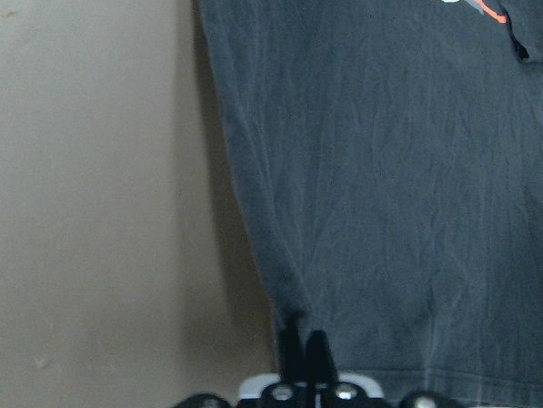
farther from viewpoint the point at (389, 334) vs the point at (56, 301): point at (389, 334)
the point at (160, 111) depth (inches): 9
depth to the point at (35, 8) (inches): 8
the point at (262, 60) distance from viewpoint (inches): 10
